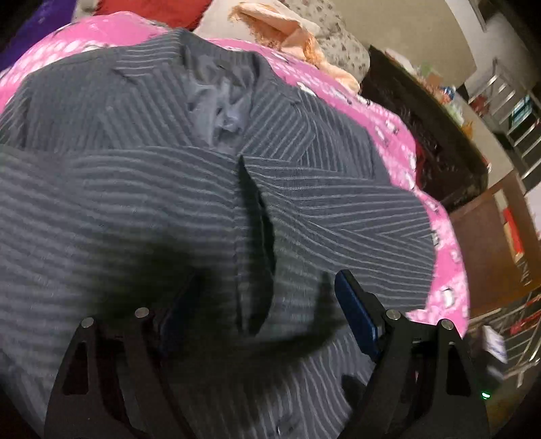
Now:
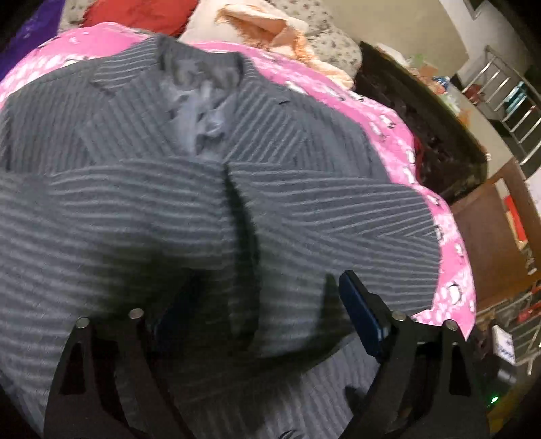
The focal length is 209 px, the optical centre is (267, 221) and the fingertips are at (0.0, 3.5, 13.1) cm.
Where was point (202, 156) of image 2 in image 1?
[218, 148]
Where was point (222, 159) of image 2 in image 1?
[237, 153]
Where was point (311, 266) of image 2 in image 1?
[319, 256]
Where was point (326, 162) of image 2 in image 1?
[332, 162]
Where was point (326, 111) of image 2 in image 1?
[334, 113]
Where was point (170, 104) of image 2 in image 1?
[190, 97]
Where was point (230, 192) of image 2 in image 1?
[243, 183]
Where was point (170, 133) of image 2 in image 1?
[189, 124]
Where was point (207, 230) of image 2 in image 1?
[221, 217]
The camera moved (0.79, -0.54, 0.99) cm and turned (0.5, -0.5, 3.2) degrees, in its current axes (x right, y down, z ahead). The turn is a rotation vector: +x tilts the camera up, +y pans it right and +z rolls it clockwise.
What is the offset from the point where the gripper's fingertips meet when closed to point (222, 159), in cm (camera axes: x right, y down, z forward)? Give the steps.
Match in image 1: (237, 153)
Lens distortion: small
Without the rotation = (237, 153) rotated by (-0.5, 0.5, -3.2) degrees = (235, 157)
Shift in x = 235 - 222 = 13 px
Pixels from centre = 235 - 267 = -32 px
Depth = (focal length * move right - pixels from centre * move ahead) / shift = (209 * 0.79 - (-32) * 0.99) / 13 = (165.11 - (-31.68)) / 13 = 196.79 / 13 = 15.1 cm
Right of the camera ≈ -3.4 cm
Down from the camera ≈ -4.7 cm
From the fingertips = (right, down, depth) - fingertips = (-3.4, -4.7, 15.1) - (0.0, 3.5, 13.1) = (-3.4, -8.2, 2.0) cm
Between the fingers? no
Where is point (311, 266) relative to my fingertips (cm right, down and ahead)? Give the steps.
Match in image 1: (319, 256)
Lens distortion: too large to triangulate
Depth ≈ 12.1 cm
Right of the camera = (x - centre x) * depth / focal length = (311 - 267) * 12.1 / 209 = 2.5 cm
Down from the camera = (y - centre y) * depth / focal length = (266 - 221) * 12.1 / 209 = 2.6 cm
From the fingertips = (right, down, depth) - fingertips = (2.5, 2.6, 12.1) - (0.0, 3.5, 13.1) = (2.5, -0.9, -1.0) cm
Between the fingers? maybe
